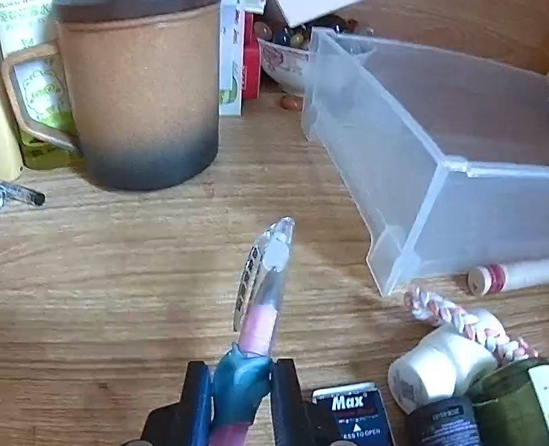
Now find how far the spot at [400, 362] is from the spot at [295, 283]. [cm] 6.6 centimetres
Estimate how far from the lens the spot at [400, 362] is. [cm] 14.0 centimetres
How far does the spot at [30, 39] lie from the point of view of this shot (cm)? 17.8 centimetres
In this picture, how far from the camera is the spot at [437, 342] (cm)? 14.1 centimetres
